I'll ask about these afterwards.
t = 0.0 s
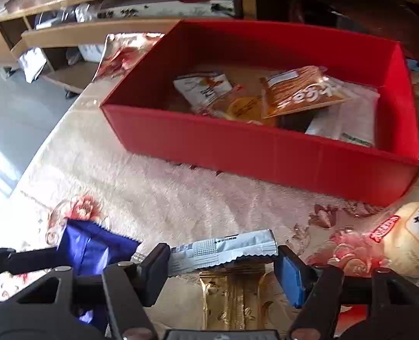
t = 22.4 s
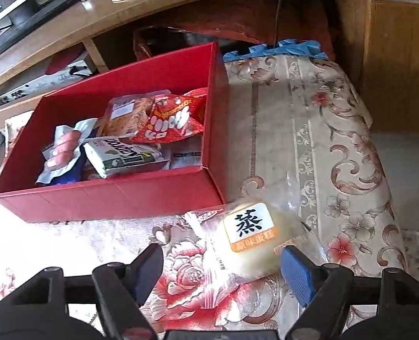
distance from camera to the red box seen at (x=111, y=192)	24.2 centimeters
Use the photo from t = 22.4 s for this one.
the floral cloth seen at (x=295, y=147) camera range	27.8 centimeters
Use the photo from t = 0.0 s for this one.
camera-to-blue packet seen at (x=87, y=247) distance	19.6 centimeters
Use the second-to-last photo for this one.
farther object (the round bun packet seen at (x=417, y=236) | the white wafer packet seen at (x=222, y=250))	The round bun packet
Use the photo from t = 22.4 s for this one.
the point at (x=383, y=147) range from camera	53.5 centimeters
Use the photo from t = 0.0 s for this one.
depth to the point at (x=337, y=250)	20.8 centimeters
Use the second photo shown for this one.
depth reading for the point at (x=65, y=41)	35.5 centimeters
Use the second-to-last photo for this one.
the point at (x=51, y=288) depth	7.4 centimeters
